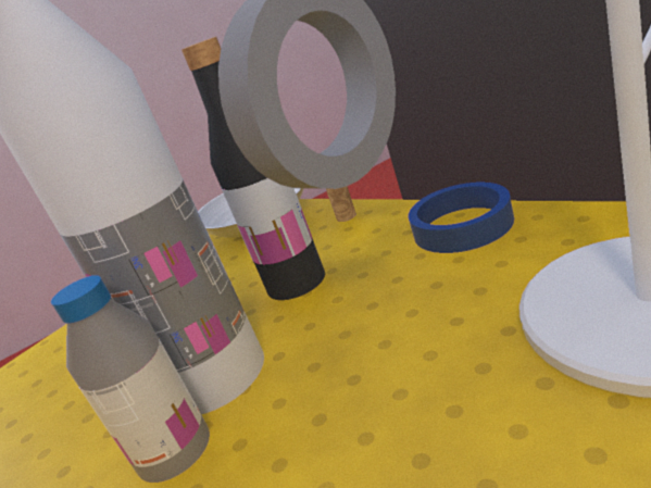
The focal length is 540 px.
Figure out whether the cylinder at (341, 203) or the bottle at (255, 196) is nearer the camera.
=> It's the bottle.
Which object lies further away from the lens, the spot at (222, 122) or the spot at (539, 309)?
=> The spot at (222, 122).
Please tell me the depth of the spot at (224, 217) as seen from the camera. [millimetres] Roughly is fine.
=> The camera is 726 mm from the spot at (224, 217).
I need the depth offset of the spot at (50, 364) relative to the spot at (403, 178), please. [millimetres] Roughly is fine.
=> Close to -526 mm.
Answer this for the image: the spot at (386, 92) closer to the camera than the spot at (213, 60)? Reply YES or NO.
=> YES
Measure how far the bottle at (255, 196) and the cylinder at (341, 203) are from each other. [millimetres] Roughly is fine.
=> It's about 170 mm.
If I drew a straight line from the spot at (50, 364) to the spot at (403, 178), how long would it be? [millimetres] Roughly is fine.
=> My estimate is 723 mm.
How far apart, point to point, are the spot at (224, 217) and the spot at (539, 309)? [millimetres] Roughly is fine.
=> I get 469 mm.
